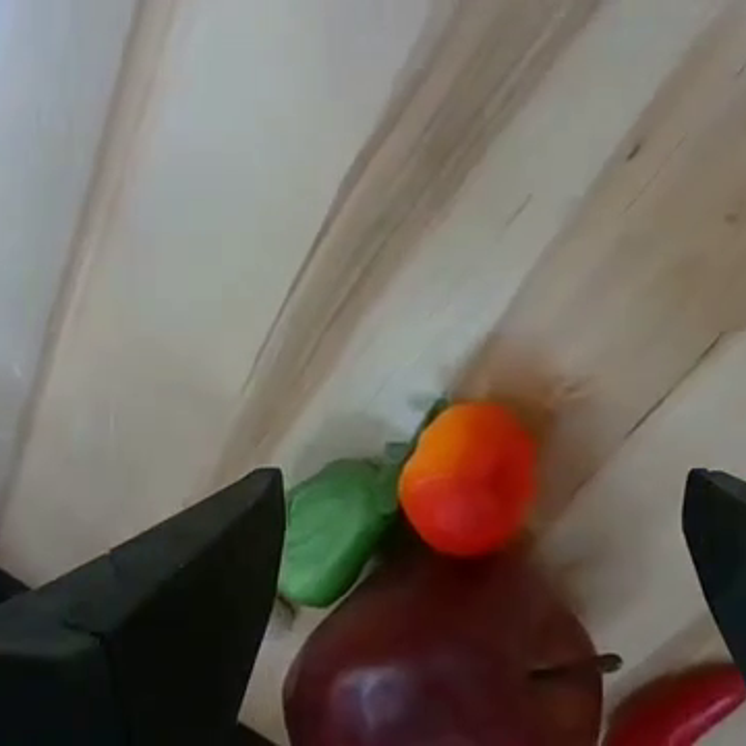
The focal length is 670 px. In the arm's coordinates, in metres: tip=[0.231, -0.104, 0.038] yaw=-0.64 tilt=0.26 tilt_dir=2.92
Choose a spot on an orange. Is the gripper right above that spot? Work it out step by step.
Orange: pixel (469, 473)
Spot straight below the gripper: (525, 368)
Gap right in the image ≈ -0.008 m
Gap up in the image ≈ -0.013 m
Image right, in the arm's axes = (cos(yaw), sin(yaw)) = (cos(-0.64), sin(-0.64)) = (0.802, -0.597)
Image up, in the arm's axes = (-sin(yaw), cos(yaw)) = (0.597, 0.802)
Move = gap right · image right + gap up · image up = -0.008 · (0.802, -0.597) + (-0.013) · (0.597, 0.802) = (-0.014, -0.006) m
Target = tip + move = (0.231, -0.104) + (-0.014, -0.006) = (0.217, -0.110) m
Length of the move = √((-0.014)² + (-0.006)²) = 0.015 m
Lined up (within 0.02 m)? 0.015 < 0.02, so yes
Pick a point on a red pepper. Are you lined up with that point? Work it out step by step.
Red pepper: pixel (676, 707)
Spot straight below the gripper: (525, 368)
Gap right in the image ≈ 0.047 m
Gap up in the image ≈ -0.091 m
Image right, in the arm's axes = (cos(yaw), sin(yaw)) = (cos(-0.64), sin(-0.64)) = (0.802, -0.597)
Image up, in the arm's axes = (-sin(yaw), cos(yaw)) = (0.597, 0.802)
Move = gap right · image right + gap up · image up = 0.047 · (0.802, -0.597) + (-0.091) · (0.597, 0.802) = (-0.017, -0.101) m
Target = tip + move = (0.231, -0.104) + (-0.017, -0.101) = (0.214, -0.205) m
Length of the move = √((-0.017)² + (-0.101)²) = 0.102 m
Lined up (within 0.02 m)? 0.102 ≥ 0.02, so no
